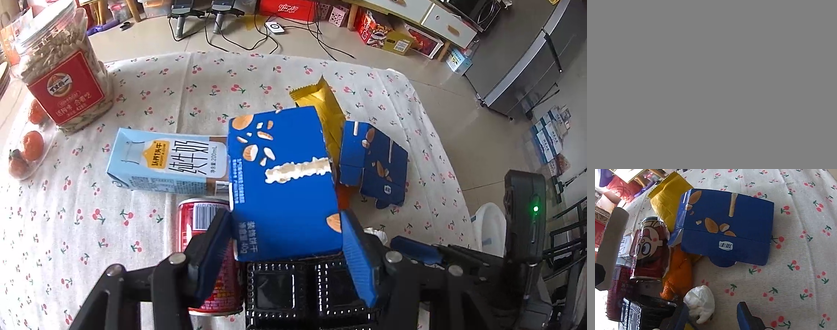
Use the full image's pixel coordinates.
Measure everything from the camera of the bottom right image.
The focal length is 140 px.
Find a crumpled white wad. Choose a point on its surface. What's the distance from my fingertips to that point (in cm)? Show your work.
Where the fingertips would meet: at (713, 308), depth: about 12.9 cm
Crumpled white wad: at (700, 303), depth: about 12.8 cm
Forward = object depth - fingertip depth = 12.8 - 12.9 = -0.1 cm
Right of the fingertips: about -1.2 cm
Down from the fingertips: about -0.5 cm
Distance = sqrt(forward^2 + right^2 + down^2) = sqrt((-0.1)^2 + (-1.2)^2 + (-0.5)^2) = 1.3 cm
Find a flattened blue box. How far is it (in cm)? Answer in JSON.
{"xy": [727, 226], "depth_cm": 12.5}
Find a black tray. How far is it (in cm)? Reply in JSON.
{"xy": [634, 317], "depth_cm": 10.7}
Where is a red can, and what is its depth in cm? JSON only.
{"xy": [650, 247], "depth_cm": 14.8}
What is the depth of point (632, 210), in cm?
29.1
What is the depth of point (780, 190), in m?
0.138
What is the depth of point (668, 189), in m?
0.146
